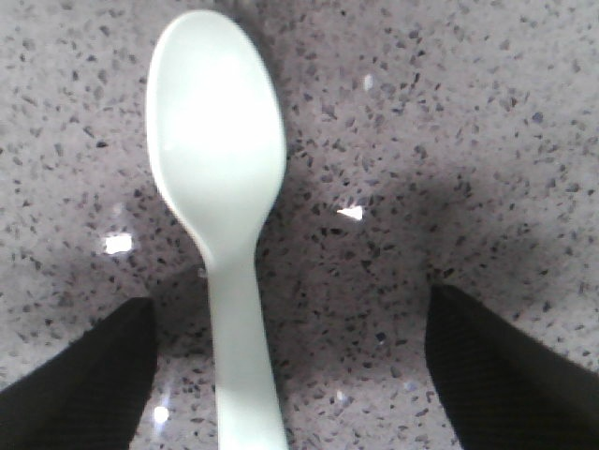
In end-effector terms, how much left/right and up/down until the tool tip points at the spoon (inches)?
0.7 inches left / 2.0 inches up
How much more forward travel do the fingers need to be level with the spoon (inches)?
0.3 inches
